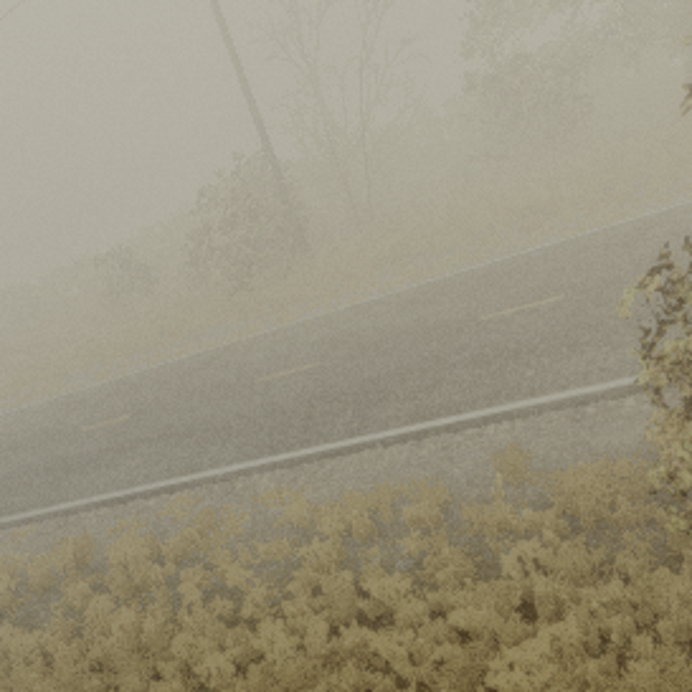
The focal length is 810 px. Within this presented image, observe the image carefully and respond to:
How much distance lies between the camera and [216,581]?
12.1m

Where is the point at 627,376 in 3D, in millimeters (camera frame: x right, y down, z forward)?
(4078, 564, 13473)

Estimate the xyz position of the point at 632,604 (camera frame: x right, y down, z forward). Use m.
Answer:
(3.06, 2.91, 9.53)

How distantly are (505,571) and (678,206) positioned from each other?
1188 centimetres

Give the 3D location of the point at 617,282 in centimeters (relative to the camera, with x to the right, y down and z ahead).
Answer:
(474, -103, 1648)

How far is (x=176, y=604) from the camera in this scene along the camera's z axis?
39.4 ft

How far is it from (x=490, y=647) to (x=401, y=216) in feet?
62.9

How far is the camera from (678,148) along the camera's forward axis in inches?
903

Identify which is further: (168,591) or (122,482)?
(122,482)

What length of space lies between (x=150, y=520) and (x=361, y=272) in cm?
1080

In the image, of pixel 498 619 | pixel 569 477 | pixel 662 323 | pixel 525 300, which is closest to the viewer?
pixel 662 323

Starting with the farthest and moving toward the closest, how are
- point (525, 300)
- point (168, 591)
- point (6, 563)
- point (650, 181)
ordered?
point (650, 181), point (525, 300), point (6, 563), point (168, 591)

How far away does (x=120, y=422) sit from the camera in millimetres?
19263

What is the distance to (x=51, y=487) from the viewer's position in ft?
56.4

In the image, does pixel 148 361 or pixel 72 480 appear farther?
pixel 148 361

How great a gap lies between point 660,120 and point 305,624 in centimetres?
1921

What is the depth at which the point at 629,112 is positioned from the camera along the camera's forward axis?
2796cm

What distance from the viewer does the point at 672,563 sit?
9.90m

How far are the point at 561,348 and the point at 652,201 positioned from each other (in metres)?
7.30

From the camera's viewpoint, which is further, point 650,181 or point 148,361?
point 148,361

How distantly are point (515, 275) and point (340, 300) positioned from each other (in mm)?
5261

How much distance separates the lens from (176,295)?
97.3 feet

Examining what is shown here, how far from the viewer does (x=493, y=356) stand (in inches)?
611
